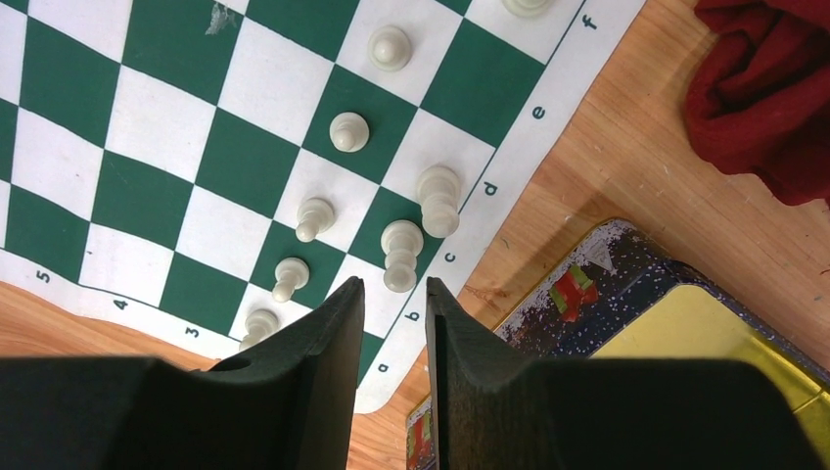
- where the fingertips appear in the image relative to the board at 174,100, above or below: Below
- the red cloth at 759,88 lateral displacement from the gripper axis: 0.125 m right
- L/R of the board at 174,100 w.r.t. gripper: Left
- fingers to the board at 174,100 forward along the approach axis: 0.068 m
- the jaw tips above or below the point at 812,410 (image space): Above
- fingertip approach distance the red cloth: 0.048 m
